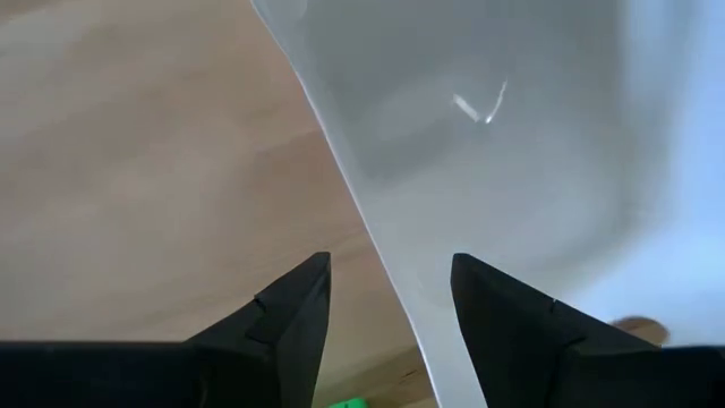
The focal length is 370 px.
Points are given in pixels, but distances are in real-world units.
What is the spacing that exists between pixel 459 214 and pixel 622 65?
0.11 metres

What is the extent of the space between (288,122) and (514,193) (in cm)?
12.5

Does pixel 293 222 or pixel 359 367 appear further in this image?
pixel 359 367

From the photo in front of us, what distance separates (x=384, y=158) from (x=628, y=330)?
0.20 metres

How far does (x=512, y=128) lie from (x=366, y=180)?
0.08 m

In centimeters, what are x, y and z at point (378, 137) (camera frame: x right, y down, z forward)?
(0.7, -3.5, 18.5)

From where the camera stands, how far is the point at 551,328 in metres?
0.06

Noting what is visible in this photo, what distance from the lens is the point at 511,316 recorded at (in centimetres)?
7.3

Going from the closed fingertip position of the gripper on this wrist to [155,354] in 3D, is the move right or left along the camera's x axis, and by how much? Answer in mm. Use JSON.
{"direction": "left", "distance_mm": 30}

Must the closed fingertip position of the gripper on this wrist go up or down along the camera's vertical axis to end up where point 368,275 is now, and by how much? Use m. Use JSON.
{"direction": "down", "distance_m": 0.020}

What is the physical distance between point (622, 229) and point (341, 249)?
16.4 cm

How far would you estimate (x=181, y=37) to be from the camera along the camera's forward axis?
165 mm

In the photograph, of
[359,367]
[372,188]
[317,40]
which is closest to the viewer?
[317,40]

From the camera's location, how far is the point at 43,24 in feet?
0.52

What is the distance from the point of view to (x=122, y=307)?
20.2cm

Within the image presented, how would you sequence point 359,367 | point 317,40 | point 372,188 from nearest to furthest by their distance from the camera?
point 317,40, point 372,188, point 359,367

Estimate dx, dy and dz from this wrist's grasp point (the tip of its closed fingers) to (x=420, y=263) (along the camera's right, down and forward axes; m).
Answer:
(0.021, 0.013, 0.098)

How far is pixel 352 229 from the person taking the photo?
199 mm

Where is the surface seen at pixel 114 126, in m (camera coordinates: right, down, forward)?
(-0.120, -0.039, 0.174)

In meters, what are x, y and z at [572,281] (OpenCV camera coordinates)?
(0.125, 0.045, 0.220)

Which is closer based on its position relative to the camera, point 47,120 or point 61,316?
point 47,120

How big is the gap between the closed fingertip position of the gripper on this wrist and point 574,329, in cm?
5.3

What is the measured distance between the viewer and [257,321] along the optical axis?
0.07 meters

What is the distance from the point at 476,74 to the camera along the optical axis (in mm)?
179

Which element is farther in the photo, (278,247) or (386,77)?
(278,247)

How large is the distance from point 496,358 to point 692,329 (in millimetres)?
249

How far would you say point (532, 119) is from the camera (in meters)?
0.19
